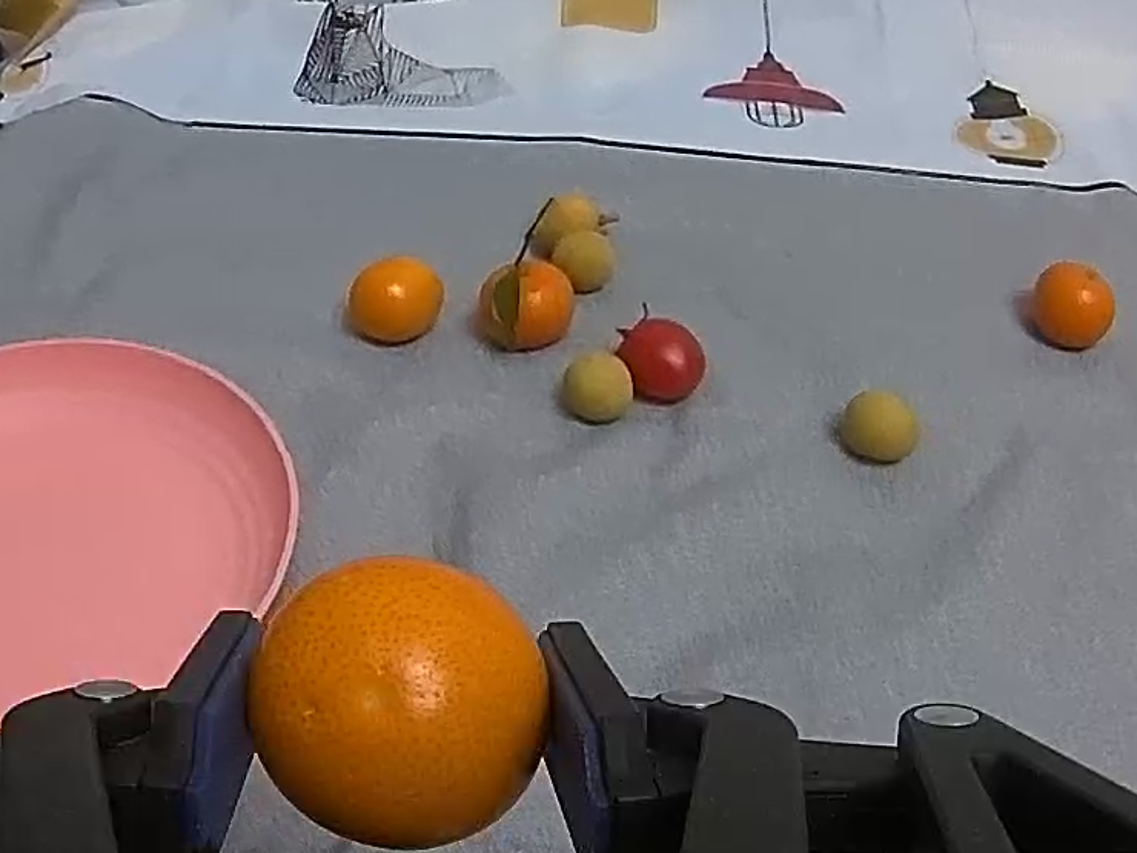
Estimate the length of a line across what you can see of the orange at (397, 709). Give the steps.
Physical span ≈ 3.3 cm
Endpoints: (397, 558), (397, 847)
Span in pixels = 847 - 558 = 289 px
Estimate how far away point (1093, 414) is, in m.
0.417
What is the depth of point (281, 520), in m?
0.375
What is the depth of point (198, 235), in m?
0.551
